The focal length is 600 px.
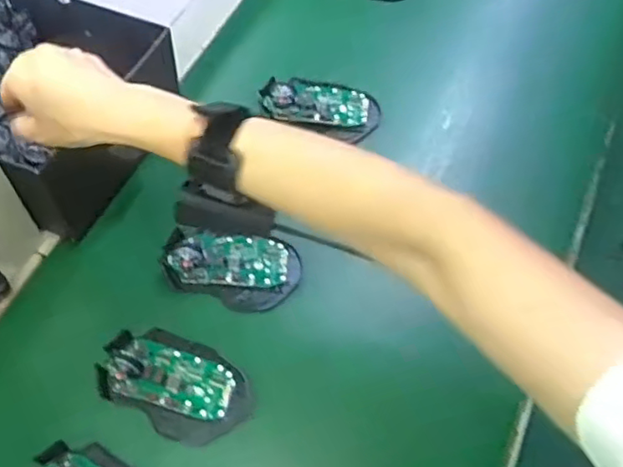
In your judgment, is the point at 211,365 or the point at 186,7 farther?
the point at 186,7

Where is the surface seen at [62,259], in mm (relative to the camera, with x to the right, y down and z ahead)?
(-222, 23, 512)

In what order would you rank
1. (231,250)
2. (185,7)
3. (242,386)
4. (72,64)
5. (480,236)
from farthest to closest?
(185,7)
(231,250)
(242,386)
(72,64)
(480,236)

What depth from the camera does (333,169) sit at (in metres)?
0.370

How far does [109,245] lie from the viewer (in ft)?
1.718

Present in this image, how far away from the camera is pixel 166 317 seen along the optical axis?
1.738 ft

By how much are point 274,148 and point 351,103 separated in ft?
0.843

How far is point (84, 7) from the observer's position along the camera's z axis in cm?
55.5

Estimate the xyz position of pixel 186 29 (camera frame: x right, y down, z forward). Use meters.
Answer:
(-0.141, -0.229, 0.678)

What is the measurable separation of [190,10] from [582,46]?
49.3 centimetres

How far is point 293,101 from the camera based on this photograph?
1.969ft

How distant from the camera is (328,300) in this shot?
0.496 m

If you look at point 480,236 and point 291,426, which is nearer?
point 480,236

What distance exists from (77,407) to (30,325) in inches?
3.31

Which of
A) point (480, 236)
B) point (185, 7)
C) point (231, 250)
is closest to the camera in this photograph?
point (480, 236)

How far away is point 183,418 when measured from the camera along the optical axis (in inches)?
17.40

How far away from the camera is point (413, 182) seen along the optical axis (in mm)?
357

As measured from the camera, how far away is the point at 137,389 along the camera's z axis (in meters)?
0.442

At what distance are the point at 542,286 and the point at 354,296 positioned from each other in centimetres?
18.4

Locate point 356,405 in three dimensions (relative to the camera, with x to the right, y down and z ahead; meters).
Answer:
(0.037, 0.144, 0.501)

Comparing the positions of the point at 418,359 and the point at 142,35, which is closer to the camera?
the point at 418,359

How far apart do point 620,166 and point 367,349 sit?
33.5cm

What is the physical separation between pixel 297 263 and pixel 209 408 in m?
0.141
